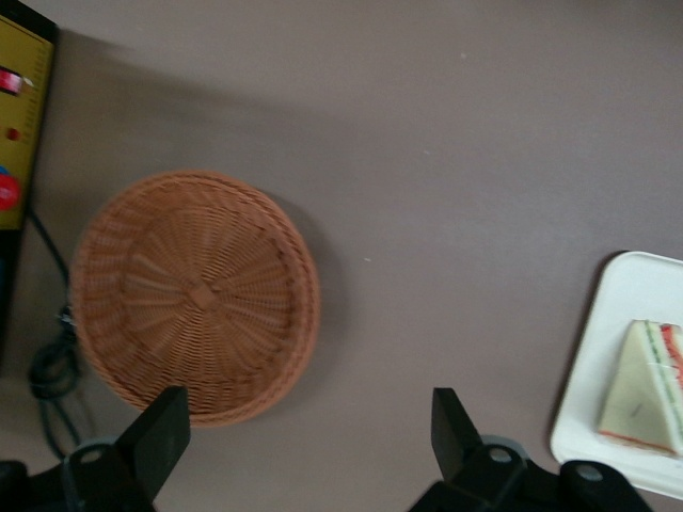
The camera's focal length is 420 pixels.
forward gap from fingertips along the tool axis to the round reddish-brown basket seen at column 195, row 290 (centimeters): 33.8
end effector lateral offset to the round reddish-brown basket seen at column 195, row 290 (centimeters): left: 16.6
